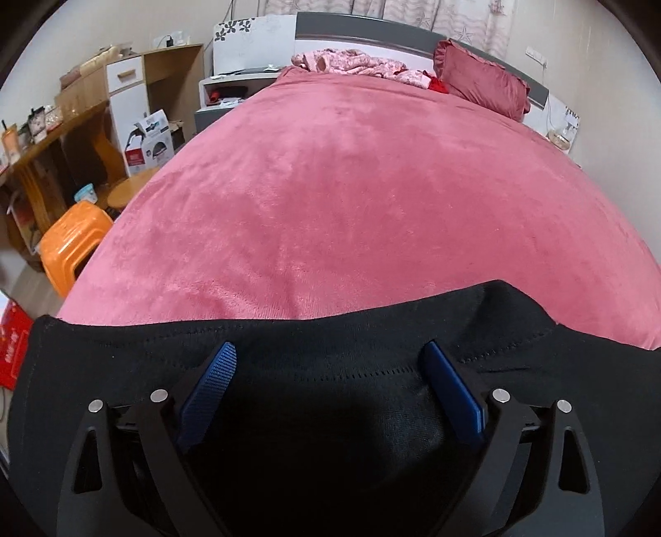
Which lies at a shorter distance from the camera: the round wooden stool at (128, 192) or the cardboard box at (149, 141)?

the round wooden stool

If I'm looking through this camera, how far away is the pink plush cover at (351, 186) in centimetres?

19.3 centimetres

From where this photo was taken, how far away is the dark red pillow at (483, 83) in centimetres?

99.0 centimetres

Point (507, 384) — depth in centimetres?

9.5 centimetres

Does the gap between the lens and point (274, 238) exceed 30 centimetres? (yes/no)

no

Tell me the distance from the camera to point (200, 221). Give it in centimetres.

16.3 centimetres

Where along the depth axis is point (271, 179), counting from the camera in centimetres?

19.5 centimetres

Would point (420, 82) be farther from the viewpoint than point (528, 269)? (yes/no)

yes

